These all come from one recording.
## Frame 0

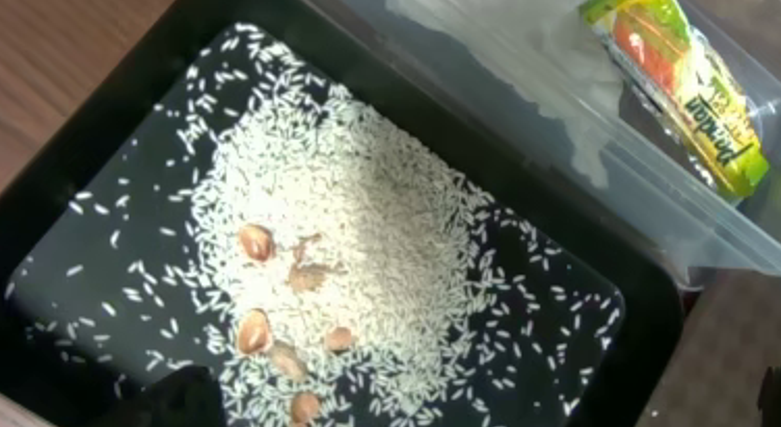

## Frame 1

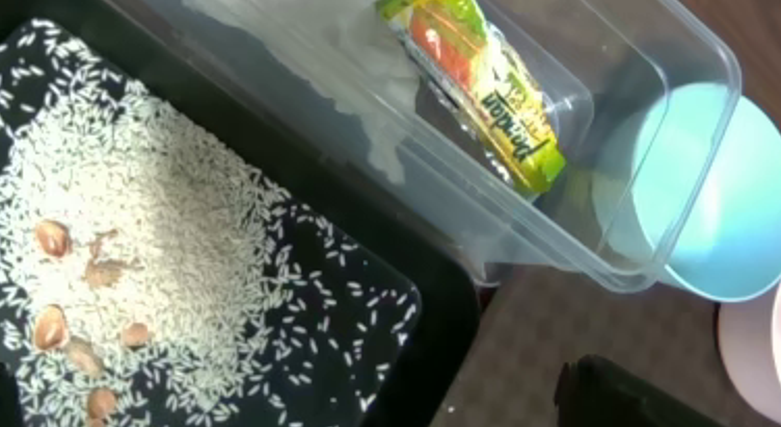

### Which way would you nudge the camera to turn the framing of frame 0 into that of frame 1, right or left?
right

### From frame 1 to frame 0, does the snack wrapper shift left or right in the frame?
right

